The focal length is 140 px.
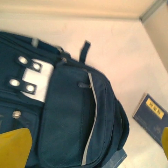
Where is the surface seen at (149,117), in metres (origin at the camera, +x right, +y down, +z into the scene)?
(0.252, 0.129, 0.512)

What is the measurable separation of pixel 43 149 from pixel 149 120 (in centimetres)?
39.9

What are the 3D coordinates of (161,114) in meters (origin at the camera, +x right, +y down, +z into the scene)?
(0.315, 0.124, 0.533)

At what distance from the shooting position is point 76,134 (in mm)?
319

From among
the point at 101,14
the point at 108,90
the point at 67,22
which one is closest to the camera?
the point at 108,90

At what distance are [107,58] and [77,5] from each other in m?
0.25

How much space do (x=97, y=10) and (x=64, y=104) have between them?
0.49m

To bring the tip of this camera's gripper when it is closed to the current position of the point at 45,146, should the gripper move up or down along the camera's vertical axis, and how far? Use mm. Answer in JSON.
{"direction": "down", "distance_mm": 92}

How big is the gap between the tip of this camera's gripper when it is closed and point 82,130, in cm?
24.6

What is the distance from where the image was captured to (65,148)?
0.987ft

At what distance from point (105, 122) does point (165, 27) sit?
0.64 metres

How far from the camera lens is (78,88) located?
371 millimetres

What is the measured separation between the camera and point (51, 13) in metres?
0.53

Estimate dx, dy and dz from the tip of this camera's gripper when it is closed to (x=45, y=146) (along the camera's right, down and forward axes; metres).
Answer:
(-0.086, 0.092, 0.192)

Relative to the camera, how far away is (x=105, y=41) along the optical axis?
22.77 inches

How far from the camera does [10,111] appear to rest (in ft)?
0.90

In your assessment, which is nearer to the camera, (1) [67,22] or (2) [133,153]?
(2) [133,153]

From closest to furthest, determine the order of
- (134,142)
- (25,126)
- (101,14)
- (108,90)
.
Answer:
(25,126) → (108,90) → (134,142) → (101,14)

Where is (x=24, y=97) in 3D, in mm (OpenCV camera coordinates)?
(-124, 27, 294)

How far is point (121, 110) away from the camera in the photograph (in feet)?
1.36

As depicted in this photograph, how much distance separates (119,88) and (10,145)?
18.75 inches

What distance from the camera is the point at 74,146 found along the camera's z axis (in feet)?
1.02

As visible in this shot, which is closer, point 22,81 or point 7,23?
point 22,81

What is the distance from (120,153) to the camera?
423 mm

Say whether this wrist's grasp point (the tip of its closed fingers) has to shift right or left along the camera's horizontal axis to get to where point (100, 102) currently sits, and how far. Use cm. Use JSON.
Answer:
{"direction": "right", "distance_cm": 3.5}

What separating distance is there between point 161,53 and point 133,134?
50.5 cm
